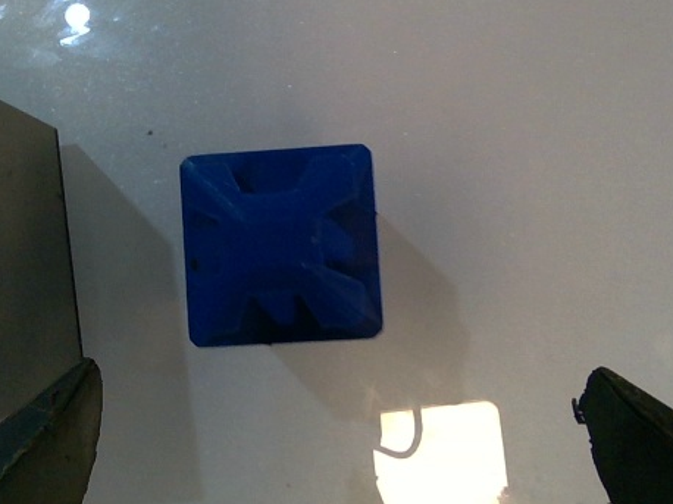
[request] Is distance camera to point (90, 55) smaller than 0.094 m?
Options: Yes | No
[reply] No
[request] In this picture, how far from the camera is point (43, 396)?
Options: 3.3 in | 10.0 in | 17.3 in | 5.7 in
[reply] 3.3 in
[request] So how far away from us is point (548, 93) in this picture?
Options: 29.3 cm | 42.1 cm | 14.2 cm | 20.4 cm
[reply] 20.4 cm
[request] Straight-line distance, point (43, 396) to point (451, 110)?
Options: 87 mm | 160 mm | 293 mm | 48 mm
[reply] 160 mm
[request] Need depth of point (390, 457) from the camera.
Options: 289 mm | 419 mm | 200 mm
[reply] 200 mm
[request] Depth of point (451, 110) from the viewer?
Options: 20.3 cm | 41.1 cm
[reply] 20.3 cm
